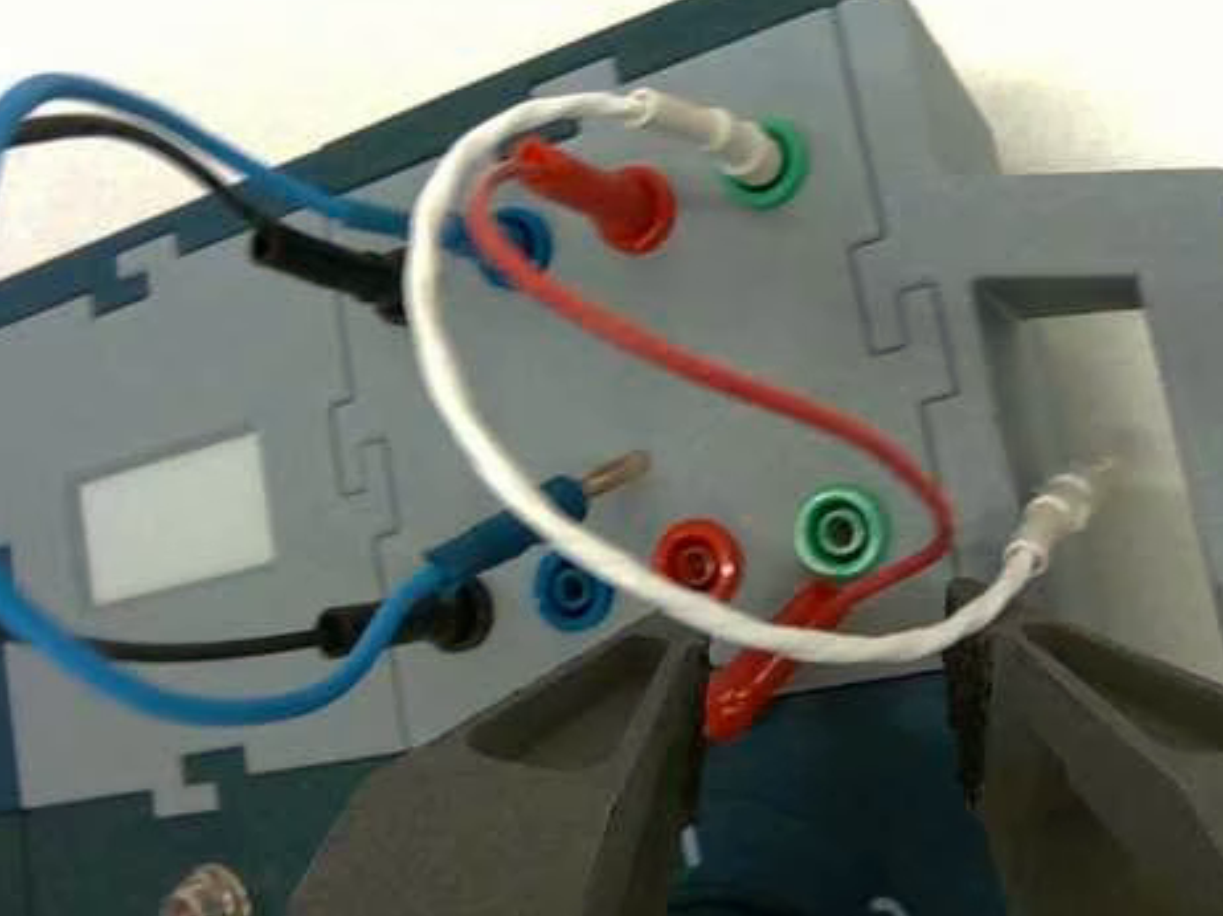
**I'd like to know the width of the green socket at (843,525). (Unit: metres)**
0.013

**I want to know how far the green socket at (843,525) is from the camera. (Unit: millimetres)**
161

